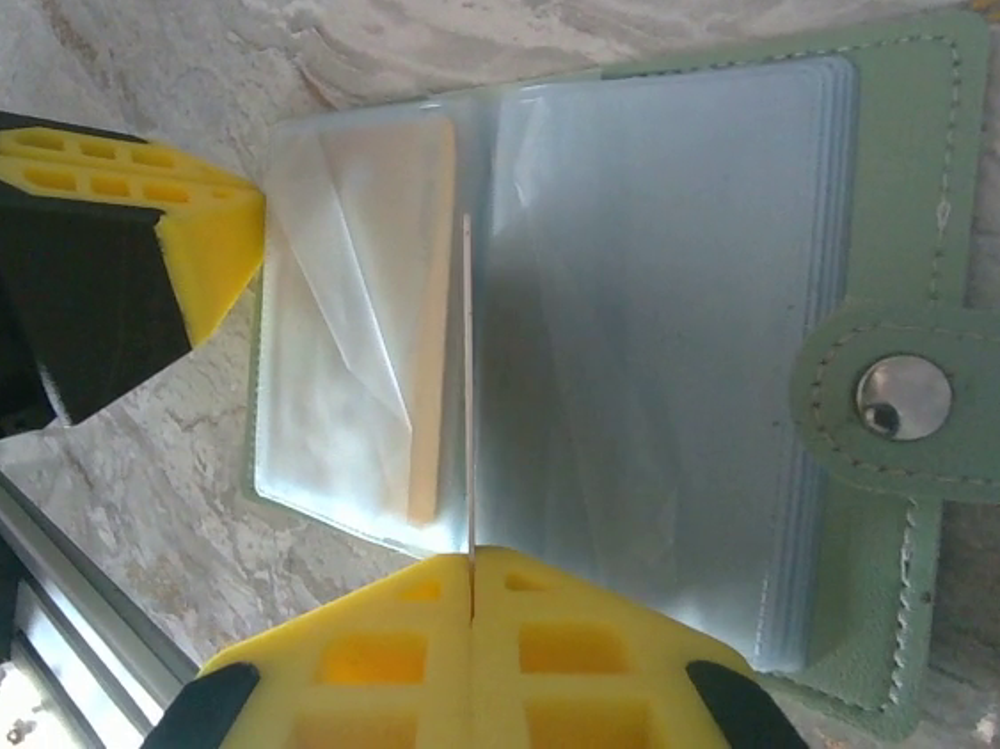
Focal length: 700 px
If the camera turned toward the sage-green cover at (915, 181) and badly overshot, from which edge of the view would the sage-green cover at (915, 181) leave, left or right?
Left.

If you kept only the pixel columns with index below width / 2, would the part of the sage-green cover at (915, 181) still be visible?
No.

